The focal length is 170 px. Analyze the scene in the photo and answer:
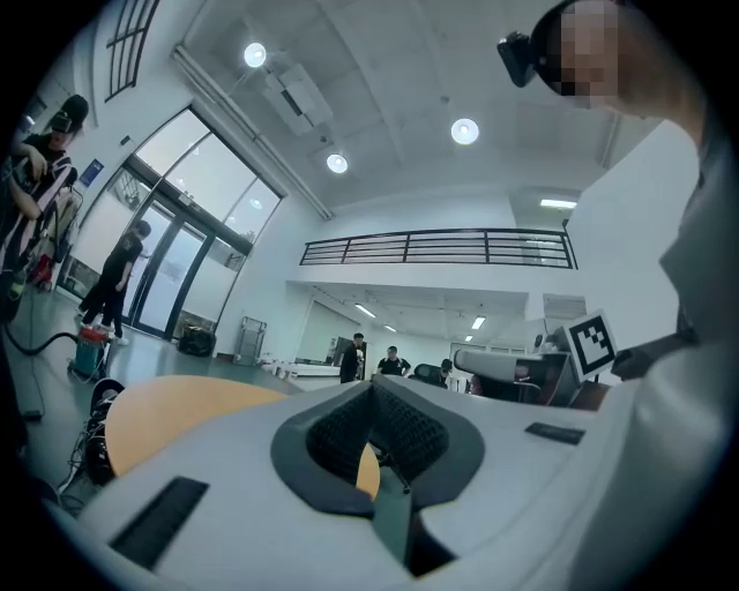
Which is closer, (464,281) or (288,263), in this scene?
(464,281)

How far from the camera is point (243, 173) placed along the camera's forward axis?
10.172ft

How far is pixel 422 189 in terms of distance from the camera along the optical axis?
363.9 cm

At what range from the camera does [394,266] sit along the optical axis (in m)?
3.101

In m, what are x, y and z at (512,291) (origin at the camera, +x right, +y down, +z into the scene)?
(2.036, -0.009, 2.119)

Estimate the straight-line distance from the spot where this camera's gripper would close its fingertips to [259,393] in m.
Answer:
1.059

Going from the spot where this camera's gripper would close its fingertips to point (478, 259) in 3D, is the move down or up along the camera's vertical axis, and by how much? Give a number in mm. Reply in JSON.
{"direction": "up", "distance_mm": 617}

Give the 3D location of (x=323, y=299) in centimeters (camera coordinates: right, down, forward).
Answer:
(-155.6, 24.7, 563.3)

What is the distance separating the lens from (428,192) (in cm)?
359.3

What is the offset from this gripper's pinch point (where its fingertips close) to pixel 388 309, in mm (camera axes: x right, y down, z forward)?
(510, 476, 5006)

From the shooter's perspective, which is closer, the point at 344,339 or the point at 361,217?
the point at 361,217

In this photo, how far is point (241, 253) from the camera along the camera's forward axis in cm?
343.5

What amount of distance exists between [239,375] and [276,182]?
4434mm

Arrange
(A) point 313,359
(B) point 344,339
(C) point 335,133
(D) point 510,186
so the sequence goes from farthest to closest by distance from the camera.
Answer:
(B) point 344,339, (A) point 313,359, (C) point 335,133, (D) point 510,186

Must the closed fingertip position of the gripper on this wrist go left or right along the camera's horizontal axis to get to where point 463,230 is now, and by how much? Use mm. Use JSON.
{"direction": "right", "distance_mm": 1709}

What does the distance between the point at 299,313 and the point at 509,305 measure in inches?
204.14

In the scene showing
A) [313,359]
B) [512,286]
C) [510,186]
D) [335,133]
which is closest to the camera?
[512,286]

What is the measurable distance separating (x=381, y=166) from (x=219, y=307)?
5.262 meters

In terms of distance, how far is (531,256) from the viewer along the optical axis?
2258mm

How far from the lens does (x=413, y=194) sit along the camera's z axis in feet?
12.347

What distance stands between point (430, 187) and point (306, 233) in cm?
351.5

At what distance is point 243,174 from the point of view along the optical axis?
10.205ft

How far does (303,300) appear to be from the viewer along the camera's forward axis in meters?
4.891

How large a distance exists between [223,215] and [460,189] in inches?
205.26

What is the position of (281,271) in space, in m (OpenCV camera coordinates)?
(-2.319, -0.524, 4.197)

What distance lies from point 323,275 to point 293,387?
8.330ft
